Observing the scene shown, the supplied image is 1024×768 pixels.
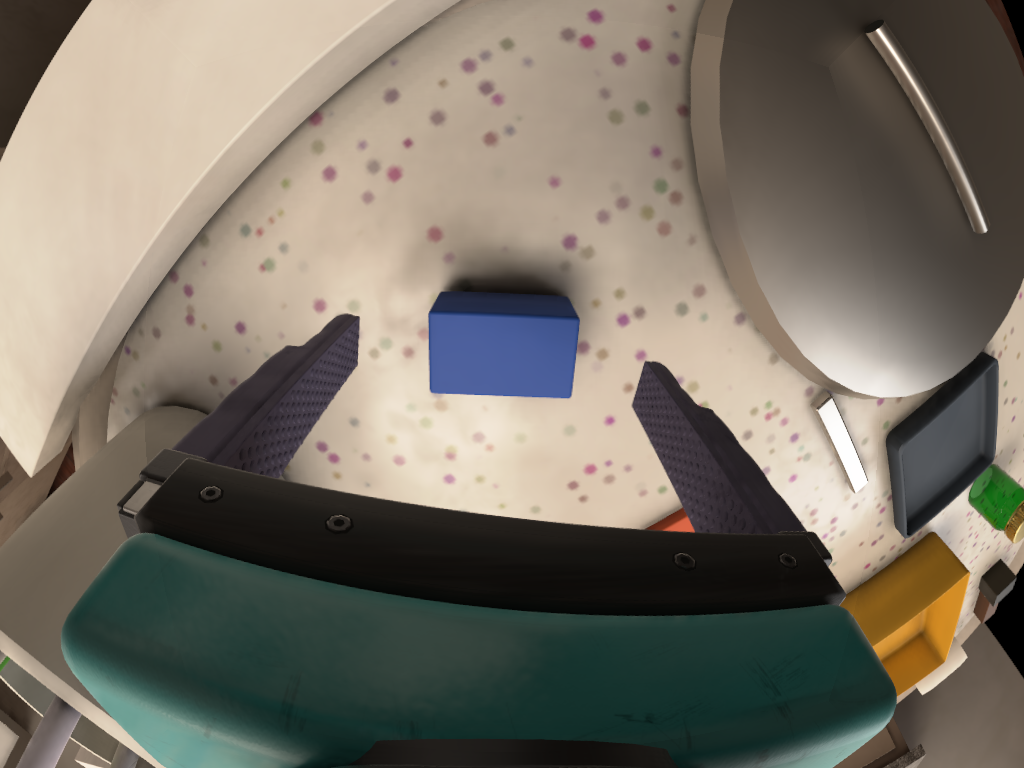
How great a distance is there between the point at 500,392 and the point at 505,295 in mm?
57

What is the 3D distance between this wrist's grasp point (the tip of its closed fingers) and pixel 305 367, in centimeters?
9.1

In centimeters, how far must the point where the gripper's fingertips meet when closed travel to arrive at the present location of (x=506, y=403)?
9.1

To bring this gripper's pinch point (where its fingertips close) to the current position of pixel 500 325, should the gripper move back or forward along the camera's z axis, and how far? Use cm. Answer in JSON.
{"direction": "forward", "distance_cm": 2.0}

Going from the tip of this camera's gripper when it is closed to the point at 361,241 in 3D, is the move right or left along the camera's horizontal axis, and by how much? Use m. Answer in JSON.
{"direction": "left", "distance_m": 0.081}

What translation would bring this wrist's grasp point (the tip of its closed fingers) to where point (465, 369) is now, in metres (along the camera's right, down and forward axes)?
(-0.019, 0.002, 0.029)

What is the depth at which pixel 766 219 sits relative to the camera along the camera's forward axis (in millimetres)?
222

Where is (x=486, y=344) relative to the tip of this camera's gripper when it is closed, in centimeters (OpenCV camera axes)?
(-0.8, -1.0, 2.4)

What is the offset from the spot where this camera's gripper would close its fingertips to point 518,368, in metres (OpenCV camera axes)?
(0.008, 0.002, 0.029)

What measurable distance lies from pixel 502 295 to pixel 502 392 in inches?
2.22

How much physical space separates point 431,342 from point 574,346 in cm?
7.2

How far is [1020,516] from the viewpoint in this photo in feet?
0.90

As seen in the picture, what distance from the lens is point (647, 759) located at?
0.04 metres

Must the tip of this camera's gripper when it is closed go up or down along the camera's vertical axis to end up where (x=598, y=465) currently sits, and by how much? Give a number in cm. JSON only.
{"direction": "down", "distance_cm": 6.6}

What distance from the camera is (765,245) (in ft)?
0.75

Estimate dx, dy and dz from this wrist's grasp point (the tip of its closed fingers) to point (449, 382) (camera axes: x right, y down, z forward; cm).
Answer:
(-2.7, 0.9, 3.2)

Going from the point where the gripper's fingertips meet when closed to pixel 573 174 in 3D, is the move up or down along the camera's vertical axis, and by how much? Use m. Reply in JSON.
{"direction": "up", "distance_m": 0.105}

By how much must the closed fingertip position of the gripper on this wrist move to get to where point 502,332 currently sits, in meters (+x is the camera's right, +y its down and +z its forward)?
(0.000, -0.015, 0.021)

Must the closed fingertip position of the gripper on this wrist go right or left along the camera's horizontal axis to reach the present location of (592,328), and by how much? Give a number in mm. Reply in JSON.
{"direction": "right", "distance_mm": 53}

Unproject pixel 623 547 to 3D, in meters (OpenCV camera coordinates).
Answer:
(0.019, 0.028, 0.076)
